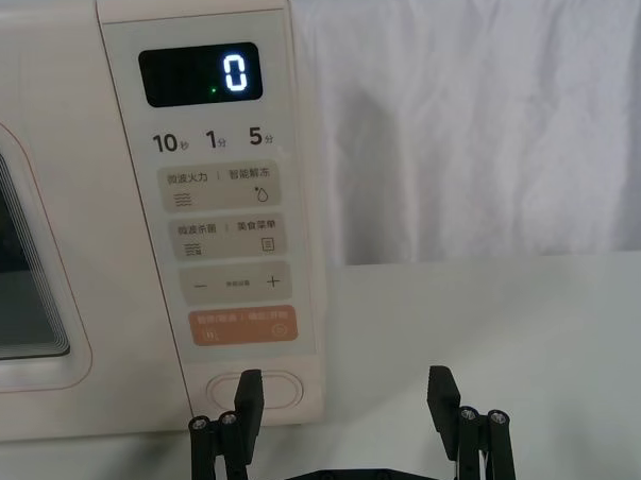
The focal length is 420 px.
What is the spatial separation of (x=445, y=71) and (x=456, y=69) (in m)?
0.013

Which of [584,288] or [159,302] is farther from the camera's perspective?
[584,288]

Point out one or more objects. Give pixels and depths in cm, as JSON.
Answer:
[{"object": "button", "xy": [283, 391], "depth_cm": 25.3}]

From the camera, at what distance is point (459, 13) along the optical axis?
1.556 feet

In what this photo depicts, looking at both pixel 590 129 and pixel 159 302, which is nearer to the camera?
pixel 159 302

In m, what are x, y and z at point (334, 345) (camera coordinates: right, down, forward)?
(0.012, 0.091, 0.359)

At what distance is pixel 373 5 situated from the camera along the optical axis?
0.477 m

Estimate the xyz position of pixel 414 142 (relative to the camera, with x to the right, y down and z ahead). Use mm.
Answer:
(119, -123, 529)

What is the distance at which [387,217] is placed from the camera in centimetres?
56.6

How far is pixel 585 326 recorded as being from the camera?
1.179 feet

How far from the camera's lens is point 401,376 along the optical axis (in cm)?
31.8

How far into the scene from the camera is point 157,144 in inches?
7.82

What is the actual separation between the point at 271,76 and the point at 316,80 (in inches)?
13.59

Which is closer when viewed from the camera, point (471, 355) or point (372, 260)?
point (471, 355)

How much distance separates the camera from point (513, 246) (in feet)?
1.881

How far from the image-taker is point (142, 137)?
19.7 cm

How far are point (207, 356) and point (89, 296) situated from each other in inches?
2.85

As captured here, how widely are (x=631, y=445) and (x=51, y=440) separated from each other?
0.371m
